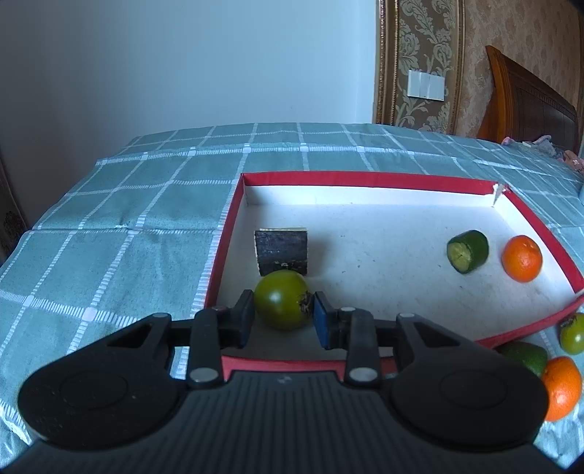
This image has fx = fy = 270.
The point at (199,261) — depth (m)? ~0.215 m
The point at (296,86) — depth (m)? ~0.711 m
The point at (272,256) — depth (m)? ~0.175 m
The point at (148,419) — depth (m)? ~0.041 m
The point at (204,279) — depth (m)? ~0.199 m
